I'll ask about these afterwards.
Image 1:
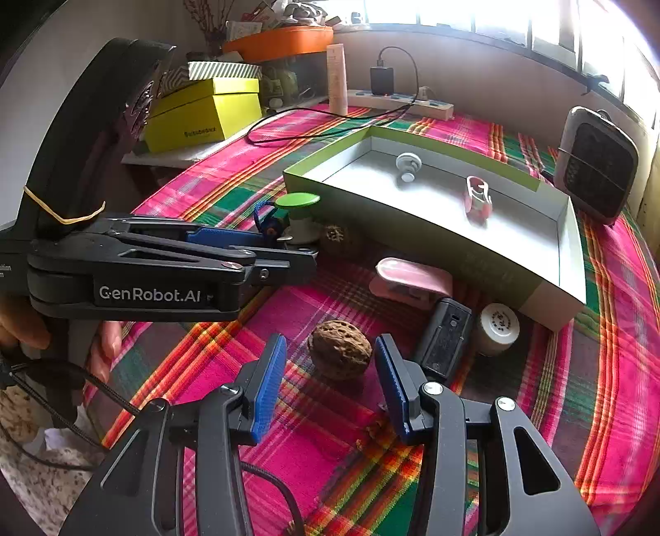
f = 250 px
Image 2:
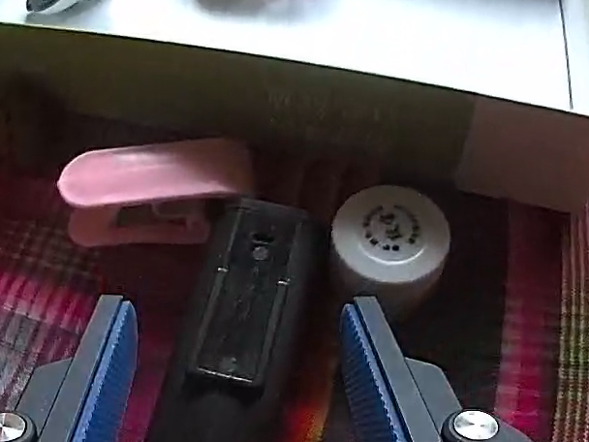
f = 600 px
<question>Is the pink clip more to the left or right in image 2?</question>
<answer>left</answer>
